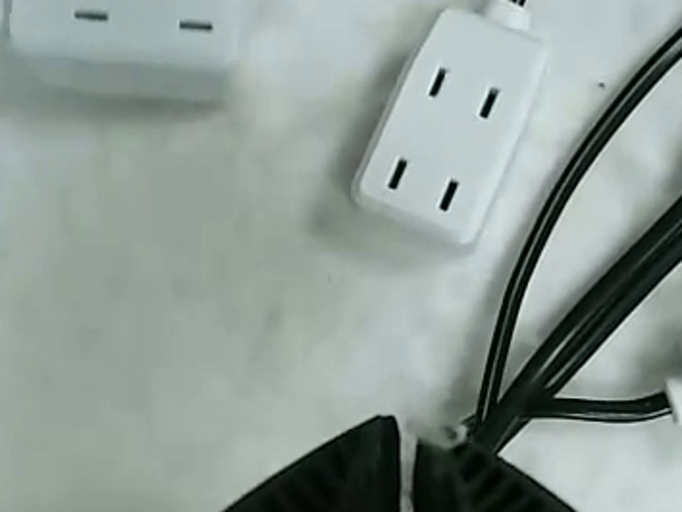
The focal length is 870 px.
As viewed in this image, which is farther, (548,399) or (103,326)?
(103,326)

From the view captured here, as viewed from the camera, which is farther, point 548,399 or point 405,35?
point 405,35

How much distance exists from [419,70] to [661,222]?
0.210 ft

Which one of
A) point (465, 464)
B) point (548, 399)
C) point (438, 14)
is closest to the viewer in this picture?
point (465, 464)

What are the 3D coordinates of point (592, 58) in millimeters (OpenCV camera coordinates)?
(59, -47, 206)

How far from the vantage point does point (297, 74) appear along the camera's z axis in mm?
217

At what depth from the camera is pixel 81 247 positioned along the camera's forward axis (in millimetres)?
218

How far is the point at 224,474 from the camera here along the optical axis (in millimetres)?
204

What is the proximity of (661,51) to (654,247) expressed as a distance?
4.6cm

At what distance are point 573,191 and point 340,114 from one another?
2.30 inches

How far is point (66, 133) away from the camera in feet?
0.74

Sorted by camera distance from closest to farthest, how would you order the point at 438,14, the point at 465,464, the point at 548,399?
the point at 465,464, the point at 548,399, the point at 438,14

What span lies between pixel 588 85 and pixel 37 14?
124 millimetres

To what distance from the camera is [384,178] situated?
189 mm

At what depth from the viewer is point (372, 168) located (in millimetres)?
189

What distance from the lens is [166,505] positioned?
0.673 ft

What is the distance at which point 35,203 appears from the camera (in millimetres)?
222

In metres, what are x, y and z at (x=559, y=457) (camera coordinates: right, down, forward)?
(0.050, 0.046, 0.193)

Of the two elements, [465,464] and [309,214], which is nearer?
[465,464]

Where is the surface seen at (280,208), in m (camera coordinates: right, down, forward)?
(-0.014, -0.011, 0.212)

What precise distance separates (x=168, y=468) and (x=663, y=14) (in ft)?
0.52

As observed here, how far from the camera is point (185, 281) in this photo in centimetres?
21.3

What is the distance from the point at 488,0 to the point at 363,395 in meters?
0.10
